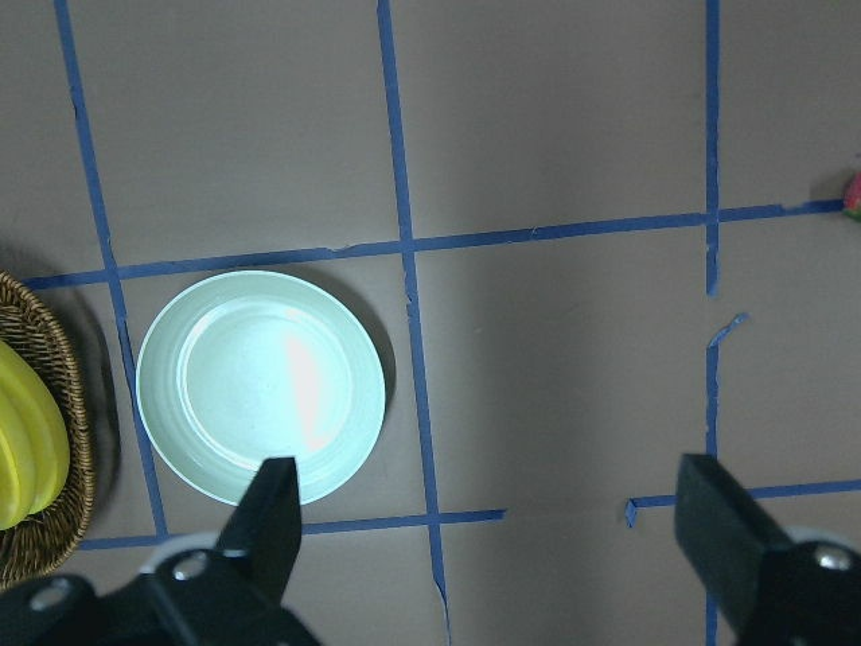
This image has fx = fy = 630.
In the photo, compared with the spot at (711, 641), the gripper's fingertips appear higher.
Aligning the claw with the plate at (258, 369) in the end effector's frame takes 0.167 m to the left and 0.073 m down.
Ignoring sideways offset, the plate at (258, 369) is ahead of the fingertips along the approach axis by 0.341 m.
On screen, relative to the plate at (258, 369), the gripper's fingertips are lower.
